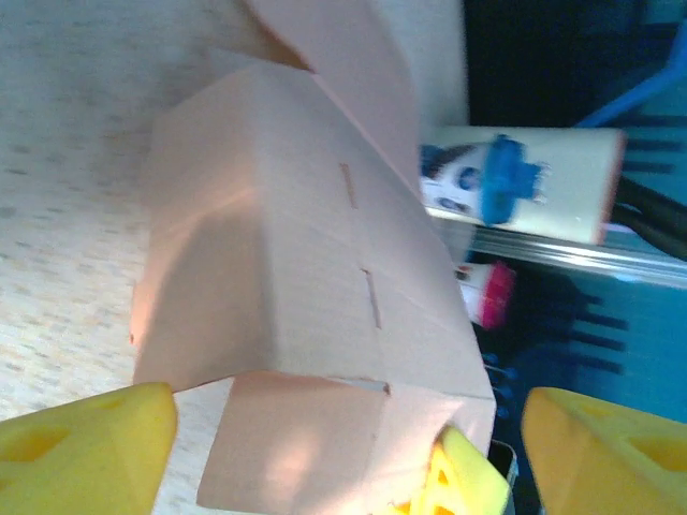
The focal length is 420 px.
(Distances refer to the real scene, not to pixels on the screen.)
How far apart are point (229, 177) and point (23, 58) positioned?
85 mm

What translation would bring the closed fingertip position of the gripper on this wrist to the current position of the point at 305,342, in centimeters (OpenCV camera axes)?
(-1.1, -1.3, 0.9)

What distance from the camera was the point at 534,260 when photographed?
2.800ft

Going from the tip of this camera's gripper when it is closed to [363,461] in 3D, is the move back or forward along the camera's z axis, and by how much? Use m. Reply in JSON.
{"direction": "forward", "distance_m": 0.024}

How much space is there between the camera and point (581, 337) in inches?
29.65

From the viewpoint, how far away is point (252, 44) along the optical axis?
0.739 ft

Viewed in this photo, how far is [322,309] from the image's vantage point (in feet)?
0.370

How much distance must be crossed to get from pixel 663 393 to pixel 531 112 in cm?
49.9

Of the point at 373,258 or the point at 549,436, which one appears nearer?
the point at 549,436

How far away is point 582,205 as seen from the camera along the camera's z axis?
452 millimetres

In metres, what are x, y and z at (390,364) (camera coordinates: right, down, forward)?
(0.015, 0.033, 0.130)

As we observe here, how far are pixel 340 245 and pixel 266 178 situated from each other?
3.2 cm

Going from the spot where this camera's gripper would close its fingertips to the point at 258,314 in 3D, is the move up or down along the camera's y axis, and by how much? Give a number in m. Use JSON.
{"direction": "up", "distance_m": 0.021}

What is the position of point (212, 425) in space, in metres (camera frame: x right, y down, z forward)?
(-0.080, 0.103, 0.253)

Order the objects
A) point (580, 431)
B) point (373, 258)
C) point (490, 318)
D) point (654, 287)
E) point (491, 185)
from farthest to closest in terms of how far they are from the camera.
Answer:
point (654, 287) → point (490, 318) → point (491, 185) → point (373, 258) → point (580, 431)

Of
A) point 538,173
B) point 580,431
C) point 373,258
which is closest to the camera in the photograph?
point 580,431

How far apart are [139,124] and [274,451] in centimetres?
14.6

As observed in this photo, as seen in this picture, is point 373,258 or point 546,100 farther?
point 546,100

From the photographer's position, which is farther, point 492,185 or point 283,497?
point 492,185

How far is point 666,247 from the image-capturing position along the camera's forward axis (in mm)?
496

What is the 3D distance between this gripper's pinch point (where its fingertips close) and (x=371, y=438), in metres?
0.031

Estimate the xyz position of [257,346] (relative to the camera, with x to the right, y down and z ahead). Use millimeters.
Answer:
(-20, 20, 95)

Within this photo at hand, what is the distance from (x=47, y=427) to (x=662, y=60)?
684 mm

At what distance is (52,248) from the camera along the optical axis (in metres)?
0.155

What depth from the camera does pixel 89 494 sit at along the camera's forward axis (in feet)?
0.213

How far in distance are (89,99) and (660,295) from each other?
912mm

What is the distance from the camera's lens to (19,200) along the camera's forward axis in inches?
5.63
